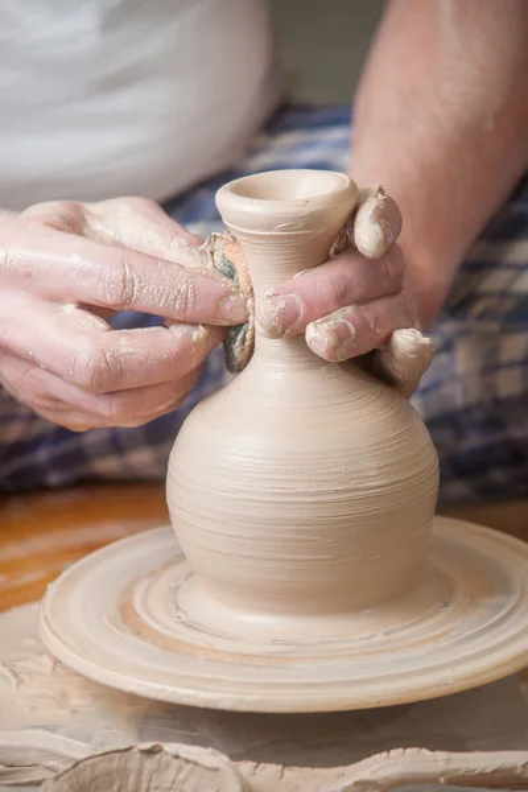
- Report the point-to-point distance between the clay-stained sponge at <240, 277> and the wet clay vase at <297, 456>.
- 90 mm.
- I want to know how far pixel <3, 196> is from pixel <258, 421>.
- 344 mm.
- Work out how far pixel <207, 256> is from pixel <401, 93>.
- 295 mm.
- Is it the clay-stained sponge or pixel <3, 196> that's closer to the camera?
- The clay-stained sponge.
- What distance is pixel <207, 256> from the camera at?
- 809 mm.
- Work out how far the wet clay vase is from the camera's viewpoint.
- 753 mm.
